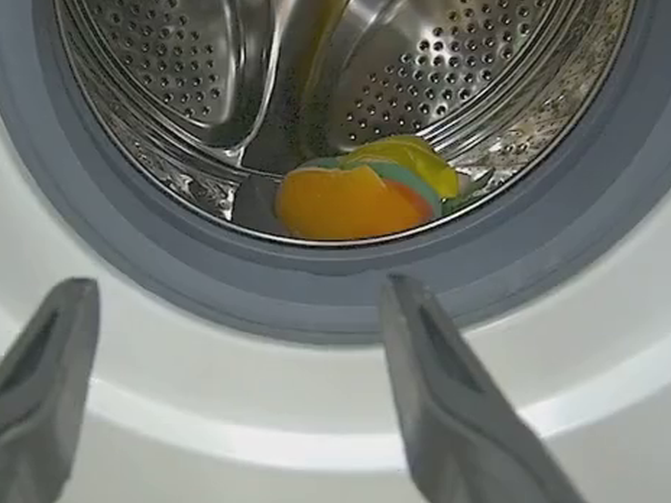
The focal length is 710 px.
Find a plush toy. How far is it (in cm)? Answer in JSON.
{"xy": [370, 192], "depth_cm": 57.8}
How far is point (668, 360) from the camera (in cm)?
37.8
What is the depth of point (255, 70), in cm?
69.3
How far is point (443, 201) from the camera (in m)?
0.597
